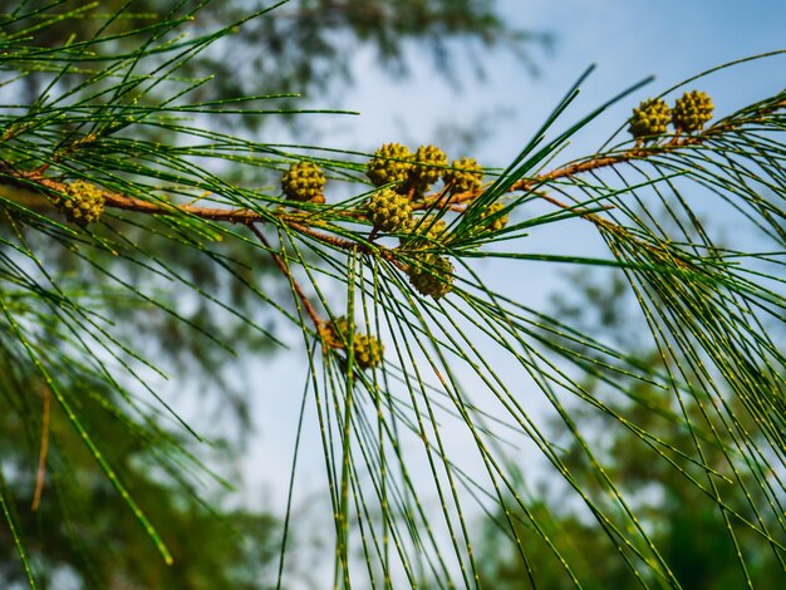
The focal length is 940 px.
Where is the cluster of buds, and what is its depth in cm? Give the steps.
Pixel: (422, 170)
Edges: (368, 165), (482, 176)
Apparent span = √((482 − 368)² + (176 − 165)²) = 115 px
Real span ≈ 3.4 cm
Depth = focal length × real span ÷ apparent span = 940 × 3.4 ÷ 115 = 27.8 cm
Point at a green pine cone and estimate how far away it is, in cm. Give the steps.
Pixel: (80, 202)
Edges: (54, 198), (103, 206)
Apparent span = √((103 − 54)² + (206 − 198)²) = 50 px
Real span ≈ 1.4 cm
Depth = focal length × real span ÷ apparent span = 940 × 1.4 ÷ 50 = 26.3 cm
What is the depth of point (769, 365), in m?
0.246
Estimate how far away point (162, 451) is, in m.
0.331
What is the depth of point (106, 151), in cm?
27.1
